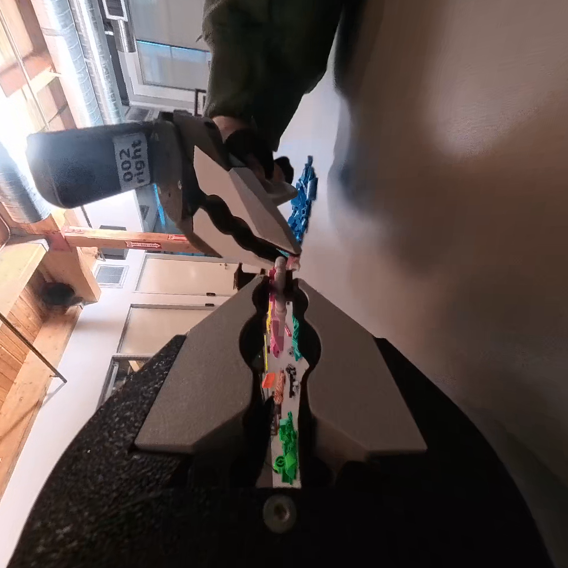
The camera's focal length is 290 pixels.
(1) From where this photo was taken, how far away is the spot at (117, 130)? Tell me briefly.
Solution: Its depth is about 21.5 cm.
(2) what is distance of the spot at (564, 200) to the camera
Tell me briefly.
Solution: Approximately 7.5 cm.
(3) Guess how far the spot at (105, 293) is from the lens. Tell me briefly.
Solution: The camera is 475.4 cm from the spot at (105, 293).
